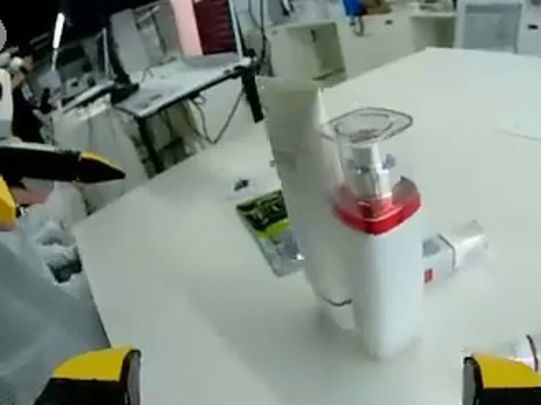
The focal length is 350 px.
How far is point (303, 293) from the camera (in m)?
0.302
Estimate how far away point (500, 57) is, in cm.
84.0
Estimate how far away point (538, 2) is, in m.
2.385
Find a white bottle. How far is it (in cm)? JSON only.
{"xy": [376, 204], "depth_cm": 16.2}
